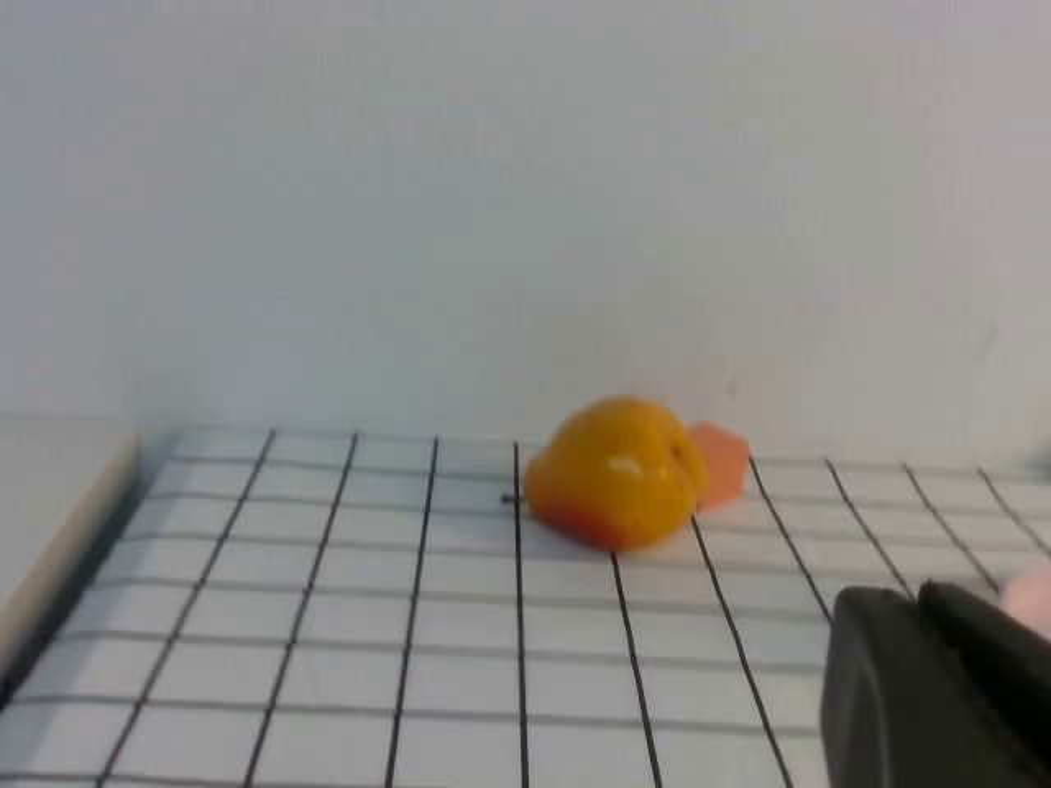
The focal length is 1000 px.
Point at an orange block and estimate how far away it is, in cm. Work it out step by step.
Location: (725, 450)
Edges: (716, 426), (726, 501)
Size in the image = √((726 − 716)² + (501 − 426)²) = 76 px
Actual size ≈ 4.3 cm
Distance from the camera = focal length × actual size ÷ size in the image = 1000 × 4.3 ÷ 76 = 56.6 cm
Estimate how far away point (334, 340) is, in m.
0.588
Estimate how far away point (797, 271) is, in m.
0.584
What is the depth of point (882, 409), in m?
0.629
